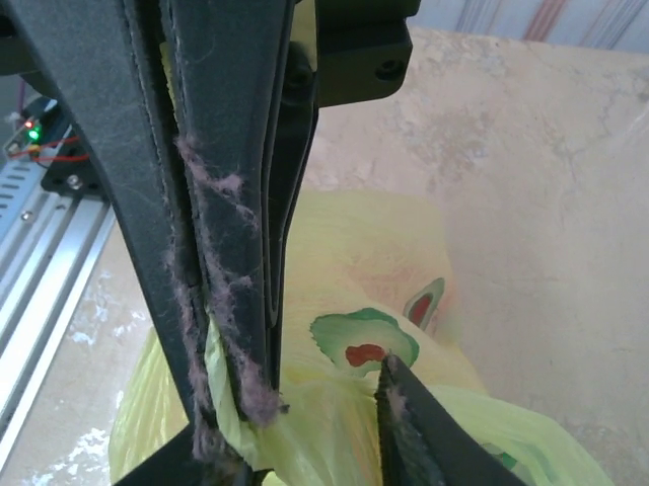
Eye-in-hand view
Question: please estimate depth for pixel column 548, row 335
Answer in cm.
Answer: 33.6

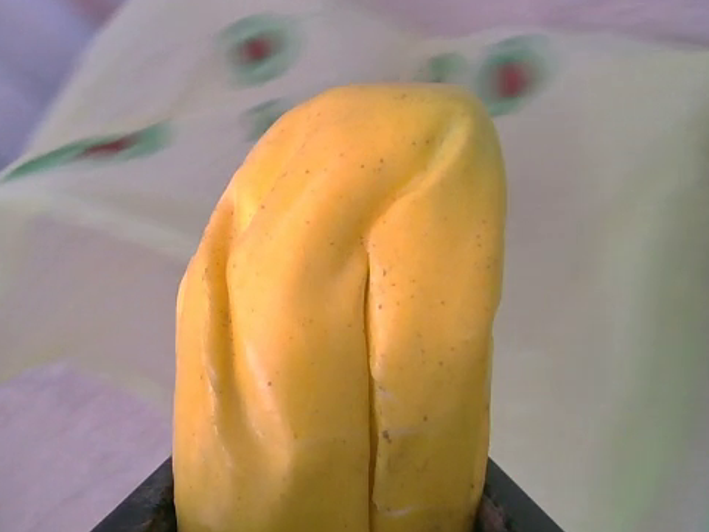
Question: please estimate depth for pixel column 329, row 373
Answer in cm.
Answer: 7.3

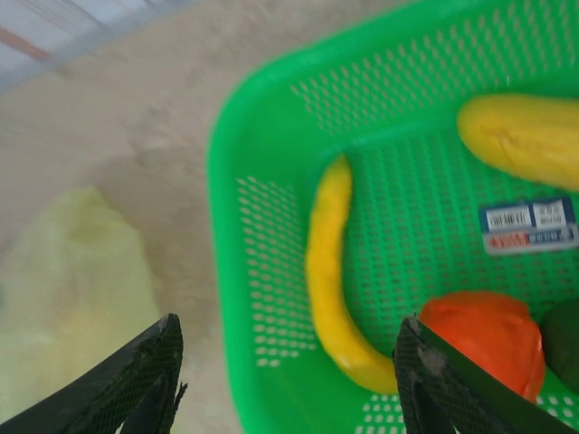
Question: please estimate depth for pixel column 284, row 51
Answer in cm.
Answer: 34.5

